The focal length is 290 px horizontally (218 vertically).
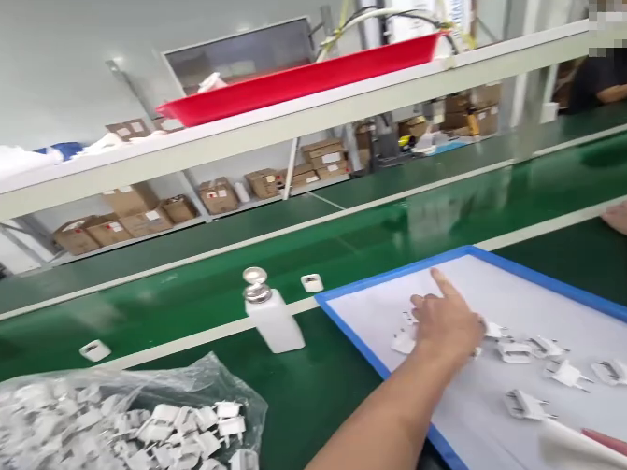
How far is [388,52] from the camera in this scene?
1.492 ft

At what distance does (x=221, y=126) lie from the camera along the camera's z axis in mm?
407

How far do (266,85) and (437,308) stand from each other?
45.2 centimetres

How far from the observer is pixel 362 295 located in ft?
1.84

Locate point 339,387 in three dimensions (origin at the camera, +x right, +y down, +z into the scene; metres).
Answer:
(0.039, 0.308, 0.429)

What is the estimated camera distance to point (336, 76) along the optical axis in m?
0.43

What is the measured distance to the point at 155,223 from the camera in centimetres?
290.1

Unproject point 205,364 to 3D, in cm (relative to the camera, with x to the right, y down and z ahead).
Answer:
(-14.2, 22.5, 34.9)

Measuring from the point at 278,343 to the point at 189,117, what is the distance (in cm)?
45.9

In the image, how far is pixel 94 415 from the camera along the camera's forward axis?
361mm

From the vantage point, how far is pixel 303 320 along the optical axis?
20.86 inches

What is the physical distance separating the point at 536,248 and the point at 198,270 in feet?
3.21

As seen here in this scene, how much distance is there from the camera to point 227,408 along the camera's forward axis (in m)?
0.38

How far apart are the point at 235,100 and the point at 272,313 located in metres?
0.40

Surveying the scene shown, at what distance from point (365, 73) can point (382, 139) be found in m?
1.24

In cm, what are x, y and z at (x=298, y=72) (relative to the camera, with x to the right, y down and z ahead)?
(-2.4, -28.7, 42.0)

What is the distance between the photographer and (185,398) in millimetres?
398

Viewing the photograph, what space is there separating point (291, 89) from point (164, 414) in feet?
2.07
